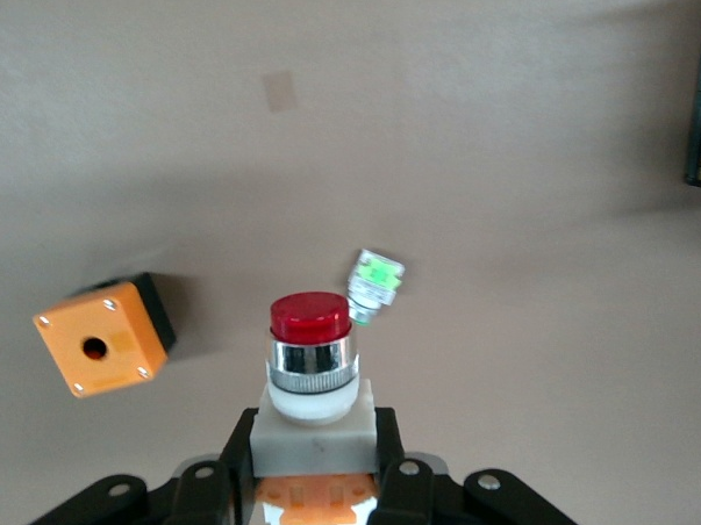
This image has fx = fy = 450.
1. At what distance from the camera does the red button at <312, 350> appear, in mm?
It's about 124mm away.
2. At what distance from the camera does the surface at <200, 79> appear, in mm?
It's about 362mm away.
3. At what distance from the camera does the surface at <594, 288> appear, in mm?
It's about 429mm away.
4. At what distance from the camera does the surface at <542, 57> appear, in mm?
It's about 365mm away.
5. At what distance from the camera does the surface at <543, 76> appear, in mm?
It's about 369mm away.
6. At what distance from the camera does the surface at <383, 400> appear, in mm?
It's about 459mm away.
